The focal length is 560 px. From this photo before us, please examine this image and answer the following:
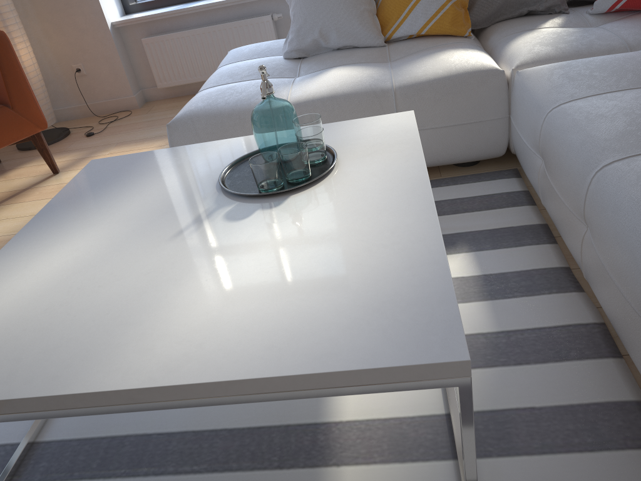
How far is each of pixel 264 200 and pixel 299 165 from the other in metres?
0.13

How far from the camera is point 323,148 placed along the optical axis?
150 cm

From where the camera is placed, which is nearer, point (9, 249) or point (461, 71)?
point (9, 249)

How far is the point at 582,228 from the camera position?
1.42 meters

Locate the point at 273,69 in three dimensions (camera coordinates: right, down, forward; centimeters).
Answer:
(-22, -79, 257)

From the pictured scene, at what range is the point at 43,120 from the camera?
3.05 metres

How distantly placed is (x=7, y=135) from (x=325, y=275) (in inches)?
101

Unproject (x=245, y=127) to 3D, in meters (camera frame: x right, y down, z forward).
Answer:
(-0.29, -0.45, 2.19)

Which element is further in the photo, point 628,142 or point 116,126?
point 116,126

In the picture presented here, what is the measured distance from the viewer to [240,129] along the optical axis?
2193 millimetres

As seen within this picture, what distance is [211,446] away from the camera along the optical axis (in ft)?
4.29

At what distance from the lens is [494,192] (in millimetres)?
2071

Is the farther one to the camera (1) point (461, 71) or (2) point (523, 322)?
(1) point (461, 71)

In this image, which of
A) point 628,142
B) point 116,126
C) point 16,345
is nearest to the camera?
point 16,345

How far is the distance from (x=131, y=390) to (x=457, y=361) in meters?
0.51

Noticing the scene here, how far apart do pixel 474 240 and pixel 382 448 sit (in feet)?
2.78

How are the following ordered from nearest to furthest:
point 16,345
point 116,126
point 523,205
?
1. point 16,345
2. point 523,205
3. point 116,126

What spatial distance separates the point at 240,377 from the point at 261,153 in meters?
0.71

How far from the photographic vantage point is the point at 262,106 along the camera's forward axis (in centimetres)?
149

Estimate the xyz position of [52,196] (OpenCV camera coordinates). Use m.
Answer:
(-1.40, -0.23, 2.91)

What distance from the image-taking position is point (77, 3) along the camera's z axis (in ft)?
12.3

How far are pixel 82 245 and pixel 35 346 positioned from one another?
370mm

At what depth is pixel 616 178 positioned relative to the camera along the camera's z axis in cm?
124
